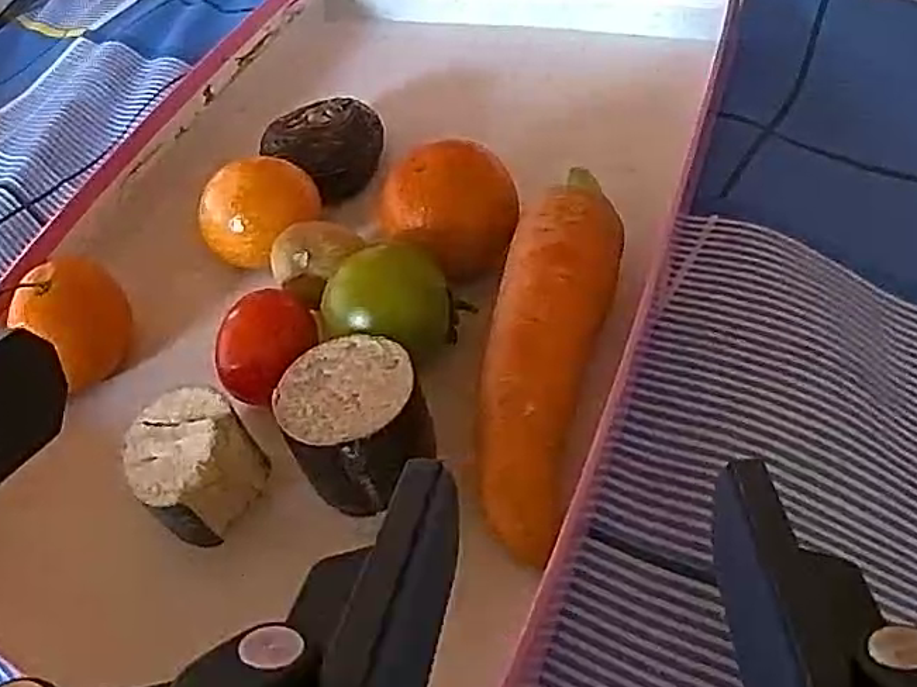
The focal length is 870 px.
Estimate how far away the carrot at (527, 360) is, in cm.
20.1
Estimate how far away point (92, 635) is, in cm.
17.3
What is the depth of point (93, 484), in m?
0.20
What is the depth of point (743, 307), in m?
0.23
